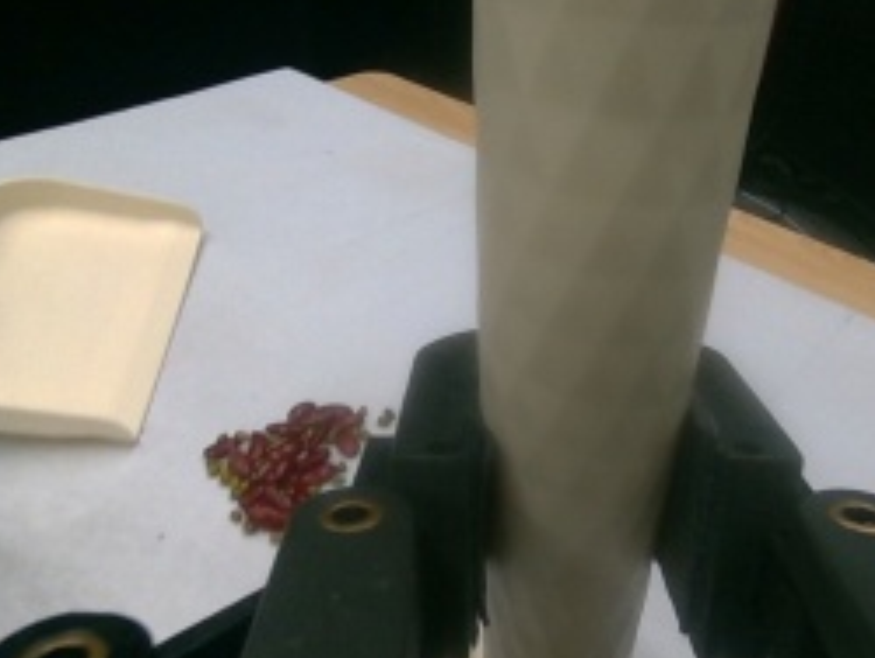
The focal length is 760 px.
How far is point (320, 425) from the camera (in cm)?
32.0
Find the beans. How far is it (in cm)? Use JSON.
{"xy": [288, 456], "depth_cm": 30.4}
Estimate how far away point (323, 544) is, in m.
0.067
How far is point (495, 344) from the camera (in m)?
0.080
